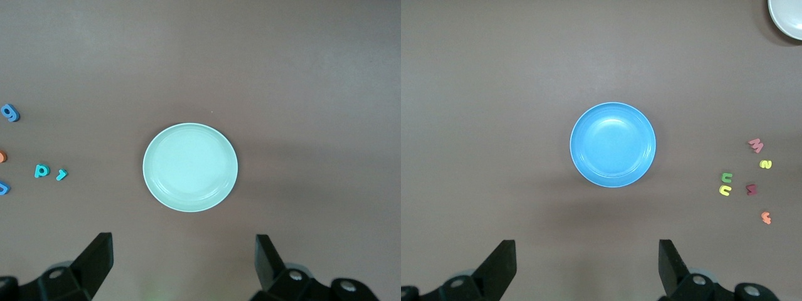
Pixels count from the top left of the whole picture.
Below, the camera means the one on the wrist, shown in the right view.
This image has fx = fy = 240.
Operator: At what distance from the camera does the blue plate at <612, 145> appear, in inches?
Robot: 22.7 inches
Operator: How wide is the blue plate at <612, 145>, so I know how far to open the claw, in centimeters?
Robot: 19.8 centimeters
